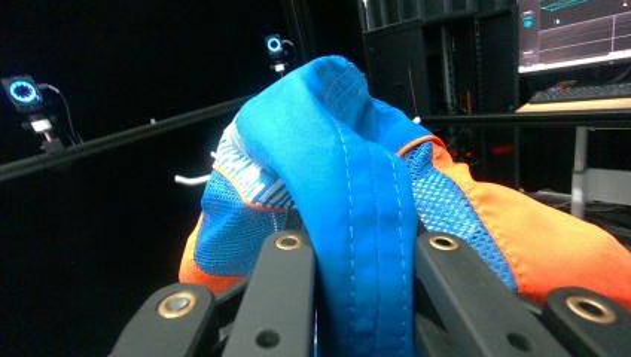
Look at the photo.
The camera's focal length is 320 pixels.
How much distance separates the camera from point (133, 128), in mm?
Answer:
1122mm.
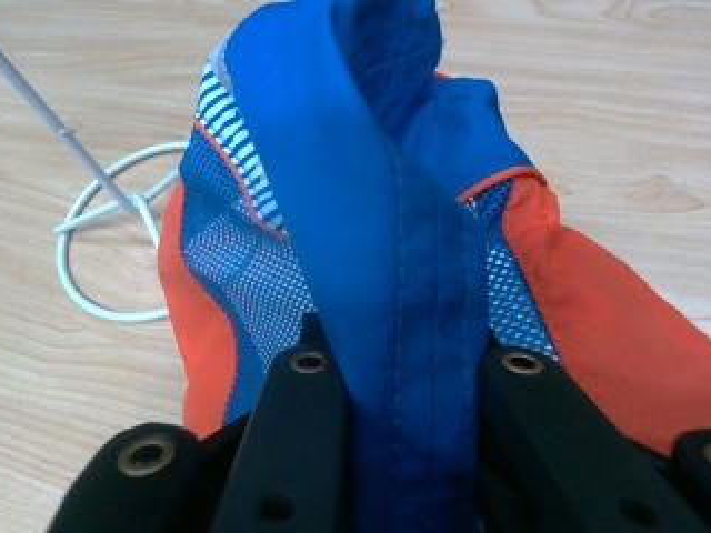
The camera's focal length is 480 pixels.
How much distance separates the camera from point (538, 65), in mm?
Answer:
339mm.
